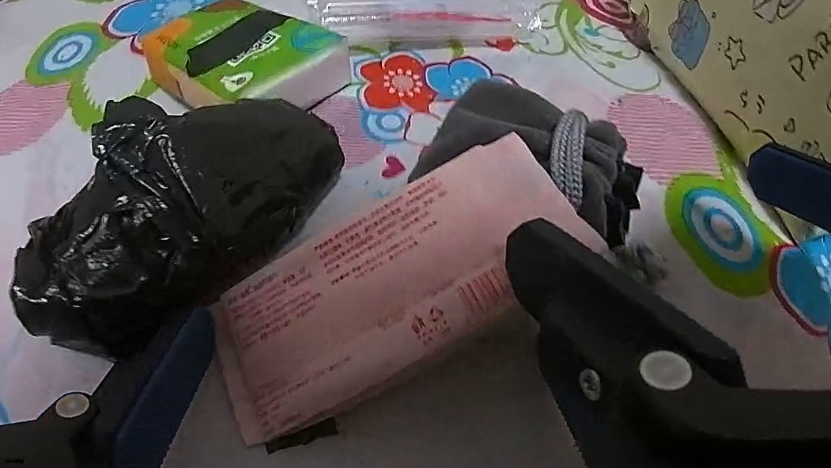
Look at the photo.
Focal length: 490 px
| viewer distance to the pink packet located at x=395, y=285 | 10.3 cm |
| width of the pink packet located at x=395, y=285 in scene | 3.5 cm |
